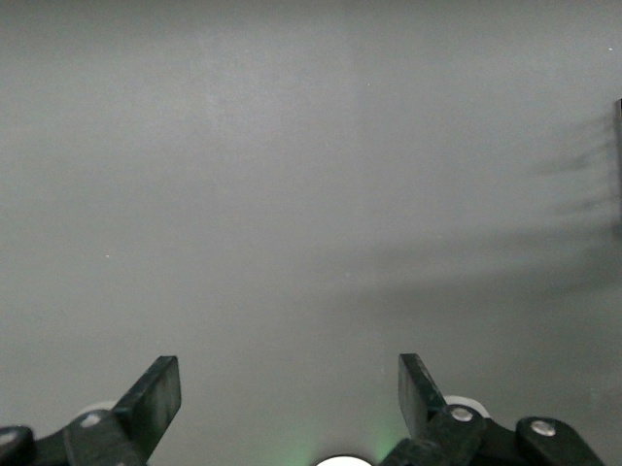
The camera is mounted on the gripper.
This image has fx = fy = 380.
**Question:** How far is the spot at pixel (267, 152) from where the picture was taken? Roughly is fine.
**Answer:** ~57cm

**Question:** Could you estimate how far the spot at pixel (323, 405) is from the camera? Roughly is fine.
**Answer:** ~66cm

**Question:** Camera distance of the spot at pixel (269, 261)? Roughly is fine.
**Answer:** ~61cm

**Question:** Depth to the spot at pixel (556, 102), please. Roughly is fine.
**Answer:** ~55cm

